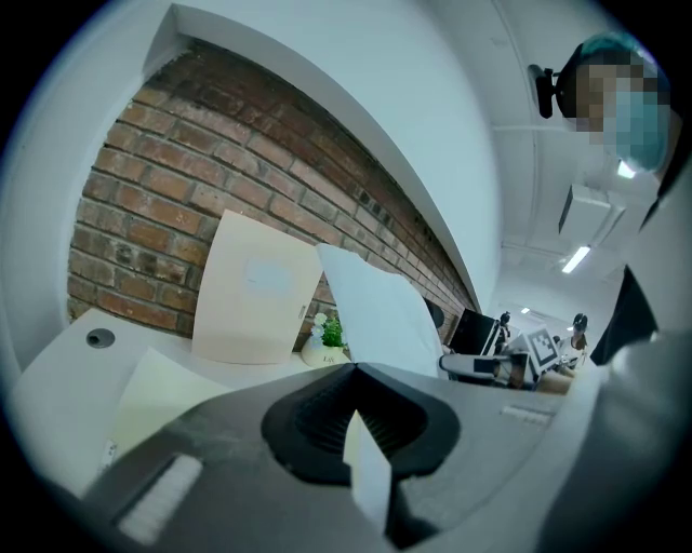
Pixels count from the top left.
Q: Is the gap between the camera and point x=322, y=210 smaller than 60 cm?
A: Yes
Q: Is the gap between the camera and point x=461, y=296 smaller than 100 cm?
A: No
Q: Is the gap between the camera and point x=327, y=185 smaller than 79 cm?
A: Yes
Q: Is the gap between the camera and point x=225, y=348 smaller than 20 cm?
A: No
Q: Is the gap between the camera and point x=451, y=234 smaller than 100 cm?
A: Yes
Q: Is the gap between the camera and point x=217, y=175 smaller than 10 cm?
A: No
